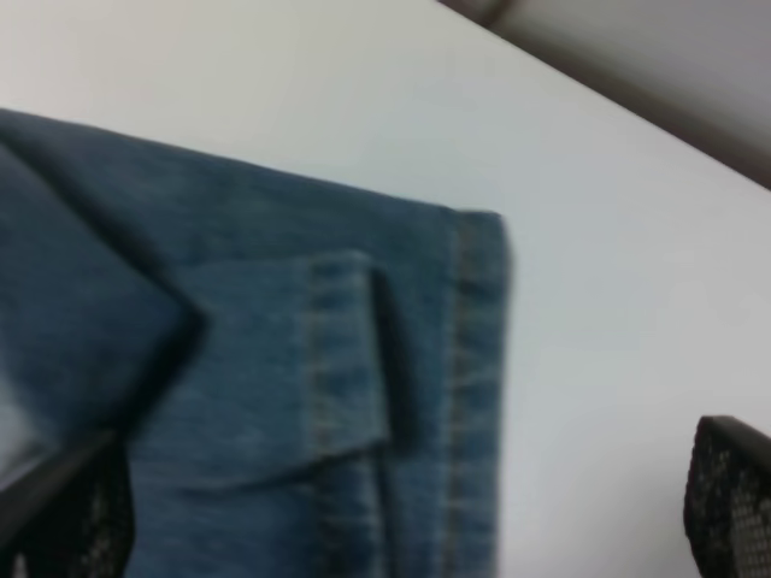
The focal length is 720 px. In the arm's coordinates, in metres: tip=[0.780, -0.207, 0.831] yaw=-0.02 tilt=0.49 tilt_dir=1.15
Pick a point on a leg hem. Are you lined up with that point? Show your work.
Leg hem: at (345, 391)
Where the gripper would land: (340, 420)
Offset right in the picture ≈ 0.002 m
Offset up in the picture ≈ 0.008 m
Picture right, in the arm's axes = (cos(yaw), sin(yaw)) = (cos(-0.02), sin(-0.02)) = (1.000, -0.020)
Picture up, in the arm's axes = (-sin(yaw), cos(yaw)) = (0.020, 1.000)
Move = offset right × picture right + offset up × picture up = 0.002 × (1.000, -0.020) + 0.008 × (0.020, 1.000) = (0.002, 0.008) m
Goal = tip + move = (0.780, -0.207) + (0.002, 0.008) = (0.782, -0.199) m
Length of the move = √(0.002² + 0.008²) = 0.008 m
Lined up (within 0.02 m)? 0.008 < 0.02, so yes
